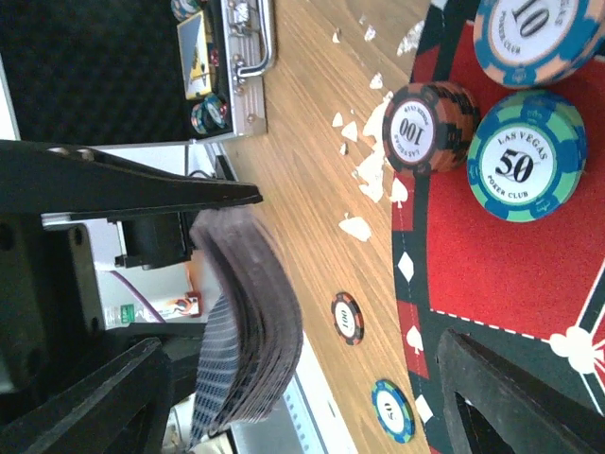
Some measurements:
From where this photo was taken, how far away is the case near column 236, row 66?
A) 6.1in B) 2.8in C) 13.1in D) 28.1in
C
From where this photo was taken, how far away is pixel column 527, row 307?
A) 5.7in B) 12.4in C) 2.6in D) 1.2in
A
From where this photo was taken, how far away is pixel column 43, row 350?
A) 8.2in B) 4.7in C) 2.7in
B
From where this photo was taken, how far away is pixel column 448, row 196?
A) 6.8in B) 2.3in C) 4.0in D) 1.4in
A
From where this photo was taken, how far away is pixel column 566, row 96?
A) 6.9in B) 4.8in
B
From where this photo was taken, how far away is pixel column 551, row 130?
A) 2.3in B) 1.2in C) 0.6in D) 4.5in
D
